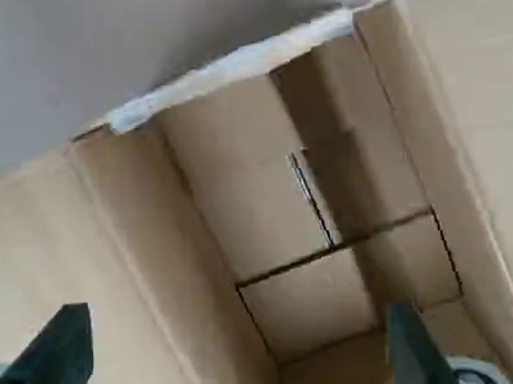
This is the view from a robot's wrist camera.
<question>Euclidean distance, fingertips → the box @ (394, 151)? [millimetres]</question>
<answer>396</answer>
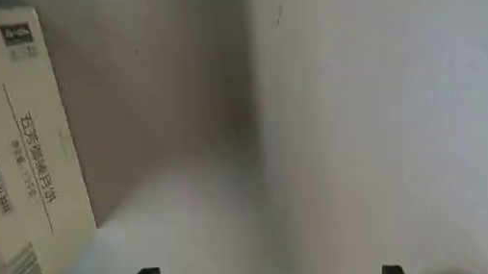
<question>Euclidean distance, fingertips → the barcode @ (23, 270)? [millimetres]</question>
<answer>414</answer>
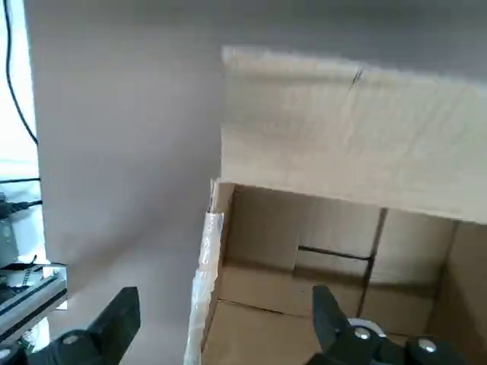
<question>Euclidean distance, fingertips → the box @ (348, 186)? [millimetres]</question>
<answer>117</answer>
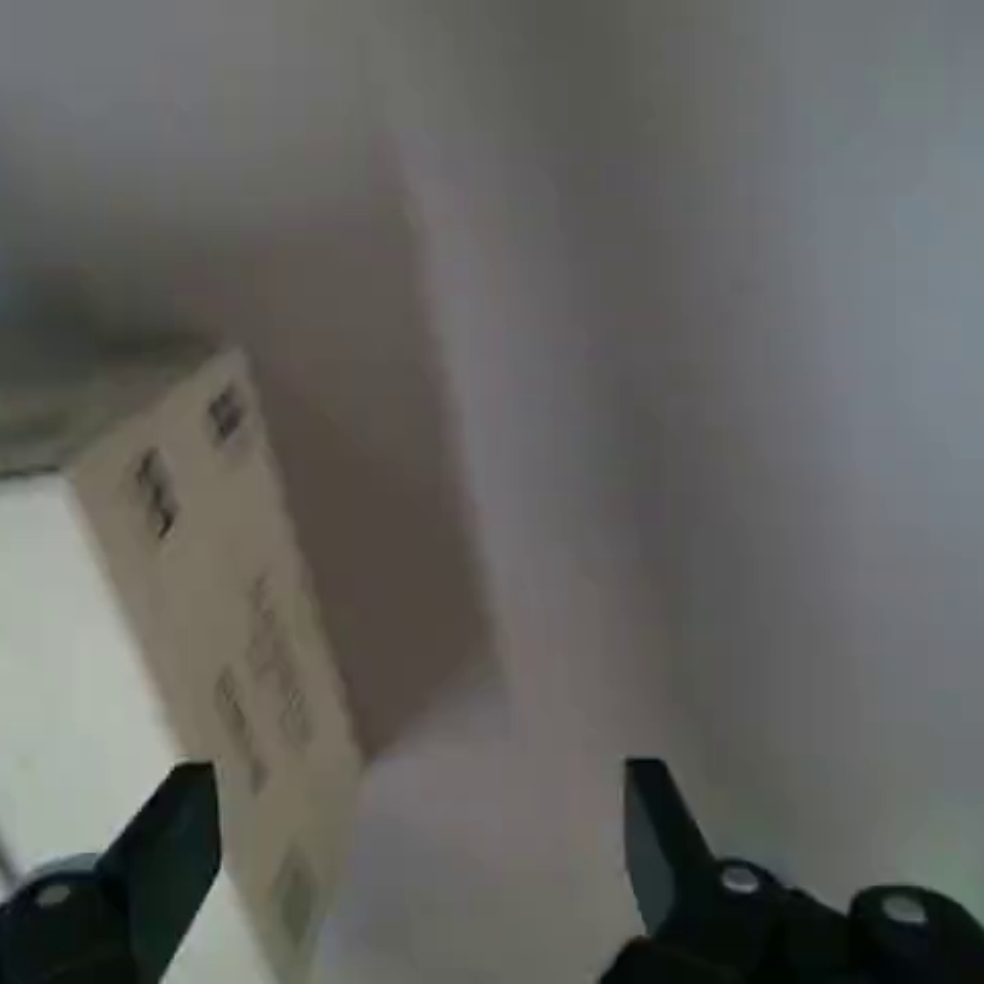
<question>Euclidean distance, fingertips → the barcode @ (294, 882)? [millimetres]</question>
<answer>364</answer>
